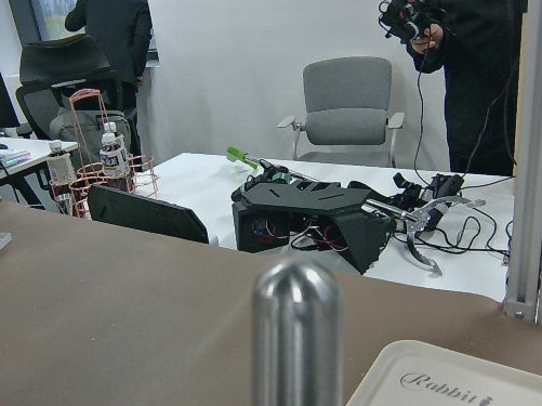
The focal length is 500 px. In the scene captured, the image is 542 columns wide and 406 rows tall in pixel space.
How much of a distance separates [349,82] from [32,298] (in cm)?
200.6

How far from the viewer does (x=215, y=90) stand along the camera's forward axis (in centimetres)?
305.4

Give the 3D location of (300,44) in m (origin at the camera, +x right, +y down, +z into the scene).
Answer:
(0.156, -0.849, 2.675)

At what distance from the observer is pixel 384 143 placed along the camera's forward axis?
8.513 ft

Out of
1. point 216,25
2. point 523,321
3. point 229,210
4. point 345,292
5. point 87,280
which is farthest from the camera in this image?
point 216,25

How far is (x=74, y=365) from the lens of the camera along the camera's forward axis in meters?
0.621

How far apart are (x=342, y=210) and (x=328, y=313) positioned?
0.800 m

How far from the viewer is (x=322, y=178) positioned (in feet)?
4.502

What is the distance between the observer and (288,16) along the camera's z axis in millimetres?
2641

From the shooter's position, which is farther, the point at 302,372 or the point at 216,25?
the point at 216,25

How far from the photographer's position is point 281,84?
2.826 meters

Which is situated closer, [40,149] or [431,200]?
[431,200]

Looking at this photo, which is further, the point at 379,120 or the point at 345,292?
the point at 379,120

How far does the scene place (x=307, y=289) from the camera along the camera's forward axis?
0.109m

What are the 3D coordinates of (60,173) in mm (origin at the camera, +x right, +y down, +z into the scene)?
(-534, -74, 1243)

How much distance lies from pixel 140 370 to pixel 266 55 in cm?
243.0

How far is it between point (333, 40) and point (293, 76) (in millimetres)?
305

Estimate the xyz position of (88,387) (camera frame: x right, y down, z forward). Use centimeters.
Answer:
(-21.5, 21.6, 58.4)

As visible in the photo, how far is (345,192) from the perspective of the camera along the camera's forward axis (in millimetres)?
971

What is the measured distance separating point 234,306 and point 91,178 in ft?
2.447

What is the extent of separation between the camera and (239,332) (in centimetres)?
64.5

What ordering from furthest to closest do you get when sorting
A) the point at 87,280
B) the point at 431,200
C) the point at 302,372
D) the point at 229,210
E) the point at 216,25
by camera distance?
the point at 216,25, the point at 229,210, the point at 431,200, the point at 87,280, the point at 302,372
